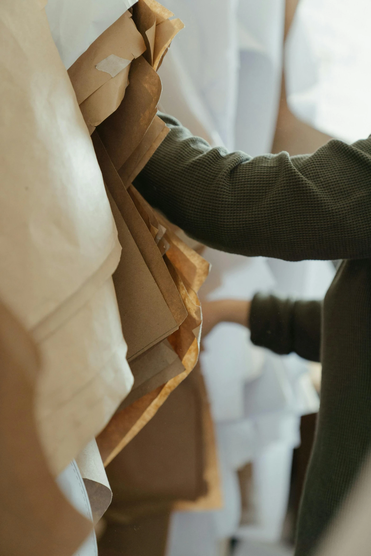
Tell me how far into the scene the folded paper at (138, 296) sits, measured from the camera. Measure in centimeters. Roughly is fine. The depth of the folded paper at (138, 296) is 73 cm.
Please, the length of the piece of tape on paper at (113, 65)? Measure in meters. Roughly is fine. The true length of the piece of tape on paper at (113, 65), not its pixel size, is 0.05 m.
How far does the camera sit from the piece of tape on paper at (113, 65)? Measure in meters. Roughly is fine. The camera sees the piece of tape on paper at (113, 65) at a depth of 0.69 m.
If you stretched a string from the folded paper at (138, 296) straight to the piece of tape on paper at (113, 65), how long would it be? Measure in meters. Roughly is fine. Measured in 3D, the distance from the folded paper at (138, 296) to the piece of tape on paper at (113, 65) is 0.32 m.
